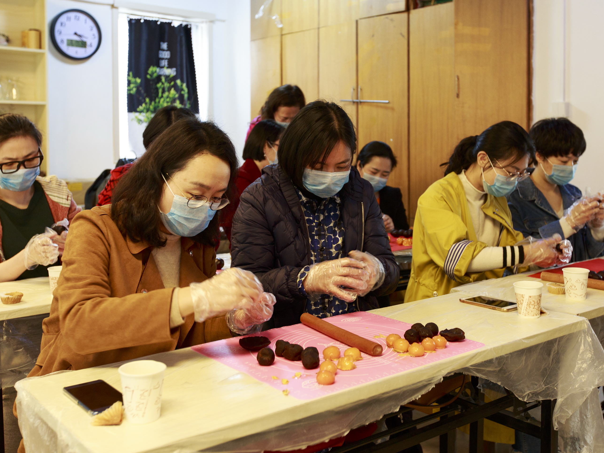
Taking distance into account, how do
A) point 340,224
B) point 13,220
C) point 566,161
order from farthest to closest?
point 566,161 → point 13,220 → point 340,224

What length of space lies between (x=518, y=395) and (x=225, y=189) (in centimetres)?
100

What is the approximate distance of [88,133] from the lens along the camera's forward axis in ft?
18.4

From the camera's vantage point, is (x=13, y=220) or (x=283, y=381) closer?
(x=283, y=381)

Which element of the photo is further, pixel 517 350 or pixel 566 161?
pixel 566 161

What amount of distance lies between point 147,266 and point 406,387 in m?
0.70

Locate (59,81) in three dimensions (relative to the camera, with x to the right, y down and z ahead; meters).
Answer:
(-2.29, -1.38, 5.40)

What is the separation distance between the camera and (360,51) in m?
4.70

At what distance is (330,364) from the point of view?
122cm

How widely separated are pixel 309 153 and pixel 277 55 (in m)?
3.93

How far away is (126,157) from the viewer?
5927 mm

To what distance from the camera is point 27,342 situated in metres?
1.99

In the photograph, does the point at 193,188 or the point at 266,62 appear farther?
the point at 266,62

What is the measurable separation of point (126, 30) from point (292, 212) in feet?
16.0

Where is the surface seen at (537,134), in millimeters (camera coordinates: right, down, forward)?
(1188, -466, 2865)

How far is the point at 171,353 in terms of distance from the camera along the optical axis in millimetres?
1359

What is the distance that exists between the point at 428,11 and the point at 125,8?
3208 millimetres

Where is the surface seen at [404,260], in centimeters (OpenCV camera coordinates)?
(56, 19, 313)

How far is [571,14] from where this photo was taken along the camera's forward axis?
3587mm

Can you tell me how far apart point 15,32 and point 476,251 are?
4.67 m

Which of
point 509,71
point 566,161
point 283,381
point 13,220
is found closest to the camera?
point 283,381

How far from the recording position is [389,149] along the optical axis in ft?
12.5

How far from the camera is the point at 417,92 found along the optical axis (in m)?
4.35
